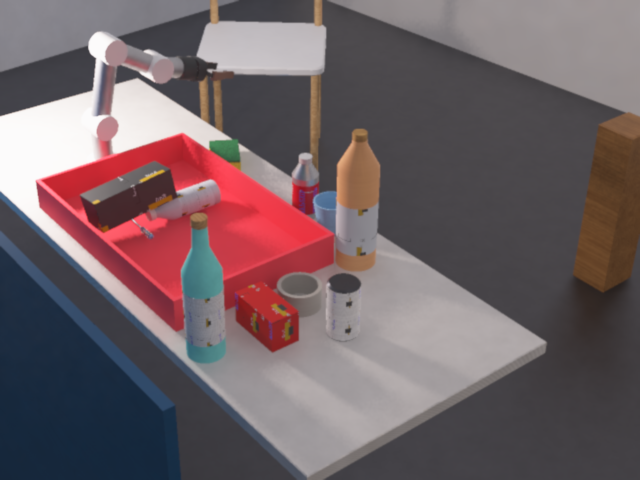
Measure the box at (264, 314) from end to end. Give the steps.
Actual span ~ 14.9 cm
Opposite edges: (238, 291), (296, 341)
Apparent span = sqrt((296 - 238)**2 + (341 - 291)**2) = 77 px
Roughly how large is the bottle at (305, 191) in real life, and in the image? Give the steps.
Actual span ~ 14.3 cm
Opposite edges: (305, 153), (305, 214)
Apparent span = 214 - 153 = 61 px
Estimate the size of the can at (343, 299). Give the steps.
Actual span ~ 13.4 cm
Opposite edges: (343, 273), (343, 341)
Apparent span = 341 - 273 = 68 px
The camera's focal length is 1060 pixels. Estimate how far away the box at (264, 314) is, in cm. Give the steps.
Distance = focal length * actual span / apparent span = 1060 * 14.9 / 77 = 205.1 cm
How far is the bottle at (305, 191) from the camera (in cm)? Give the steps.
Distance = focal length * actual span / apparent span = 1060 * 14.3 / 61 = 248.5 cm
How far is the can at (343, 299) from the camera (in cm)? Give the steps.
Distance = focal length * actual span / apparent span = 1060 * 13.4 / 68 = 208.9 cm
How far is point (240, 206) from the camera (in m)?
2.486
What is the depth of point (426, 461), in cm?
264.7
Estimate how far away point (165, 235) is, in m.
2.375
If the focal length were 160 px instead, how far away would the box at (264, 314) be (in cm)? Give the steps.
Distance = focal length * actual span / apparent span = 160 * 14.9 / 77 = 31.0 cm
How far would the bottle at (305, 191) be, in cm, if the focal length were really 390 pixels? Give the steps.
Distance = focal length * actual span / apparent span = 390 * 14.3 / 61 = 91.4 cm
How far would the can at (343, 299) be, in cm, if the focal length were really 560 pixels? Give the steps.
Distance = focal length * actual span / apparent span = 560 * 13.4 / 68 = 110.4 cm
